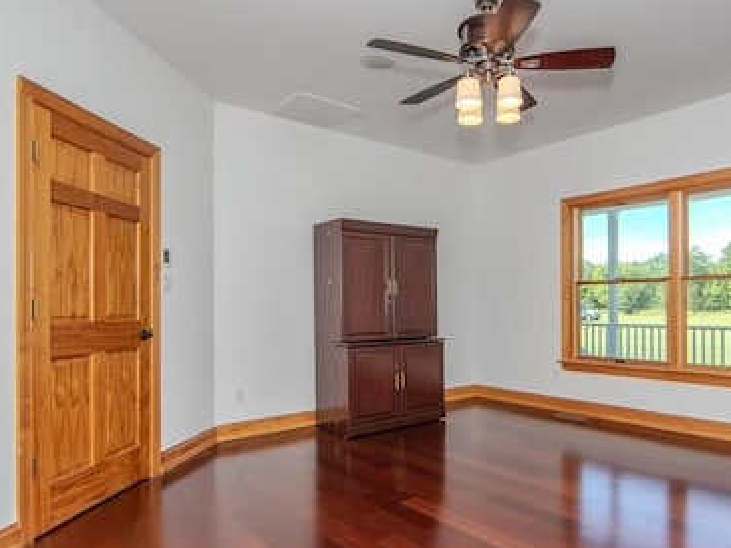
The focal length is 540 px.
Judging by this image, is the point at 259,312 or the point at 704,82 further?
the point at 259,312

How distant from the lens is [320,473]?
3.56 metres

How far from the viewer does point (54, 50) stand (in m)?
2.99

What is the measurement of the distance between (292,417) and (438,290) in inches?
78.1

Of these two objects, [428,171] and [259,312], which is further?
[428,171]

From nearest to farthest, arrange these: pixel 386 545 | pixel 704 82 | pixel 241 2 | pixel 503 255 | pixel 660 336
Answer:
pixel 386 545 → pixel 241 2 → pixel 704 82 → pixel 660 336 → pixel 503 255

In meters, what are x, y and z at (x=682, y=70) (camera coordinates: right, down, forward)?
(2.22, -1.43, 3.53)

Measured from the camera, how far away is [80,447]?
3.13 meters

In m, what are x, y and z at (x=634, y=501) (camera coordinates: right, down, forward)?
(1.49, 1.26, 2.74)

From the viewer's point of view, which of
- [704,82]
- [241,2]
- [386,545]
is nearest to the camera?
[386,545]

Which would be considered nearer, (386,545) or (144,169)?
(386,545)

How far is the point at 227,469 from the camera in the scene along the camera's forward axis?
376 cm

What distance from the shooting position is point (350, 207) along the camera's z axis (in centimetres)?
534

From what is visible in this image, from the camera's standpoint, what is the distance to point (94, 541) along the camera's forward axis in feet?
8.91

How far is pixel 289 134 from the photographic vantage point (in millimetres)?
5018

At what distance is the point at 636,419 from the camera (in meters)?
4.43

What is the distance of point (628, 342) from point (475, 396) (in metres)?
1.91

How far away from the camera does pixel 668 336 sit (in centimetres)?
435

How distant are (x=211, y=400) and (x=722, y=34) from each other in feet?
14.3

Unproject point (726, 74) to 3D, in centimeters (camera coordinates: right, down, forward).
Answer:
(259, -143, 355)

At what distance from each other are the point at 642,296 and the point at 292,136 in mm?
3499

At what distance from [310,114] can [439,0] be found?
81.3 inches

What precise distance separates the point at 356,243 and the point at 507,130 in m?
1.80
